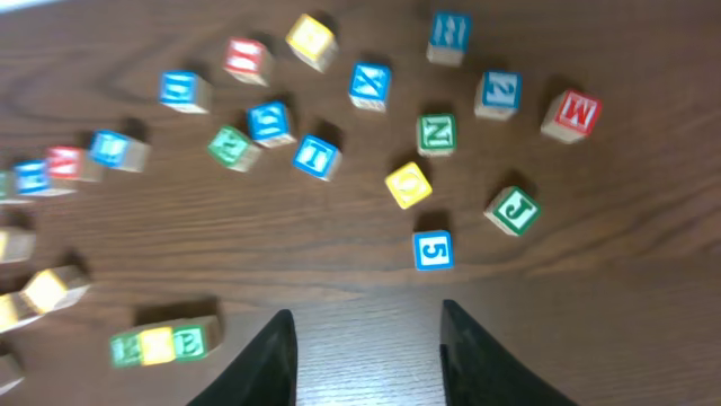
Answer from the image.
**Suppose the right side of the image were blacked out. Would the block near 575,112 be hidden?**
yes

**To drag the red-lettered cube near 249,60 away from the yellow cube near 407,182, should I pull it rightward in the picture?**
no

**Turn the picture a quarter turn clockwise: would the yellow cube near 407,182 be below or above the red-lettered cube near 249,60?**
below

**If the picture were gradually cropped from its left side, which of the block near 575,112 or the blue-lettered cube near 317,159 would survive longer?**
the block

